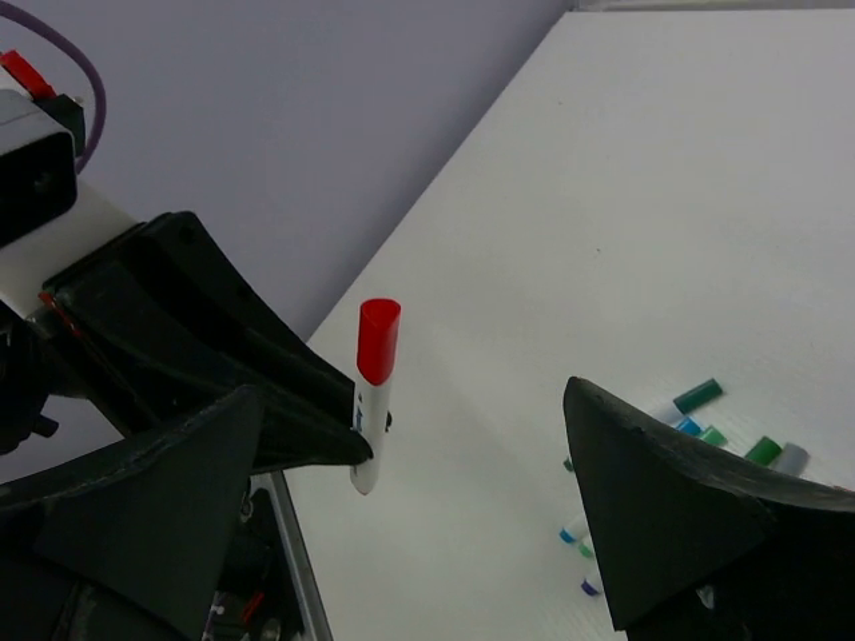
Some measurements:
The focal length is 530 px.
From where the picture was taken, the green cap seen at (x=708, y=390) is about 35 cm away.
Measured against the claw, the green cap seen at (x=708, y=390) lies right.
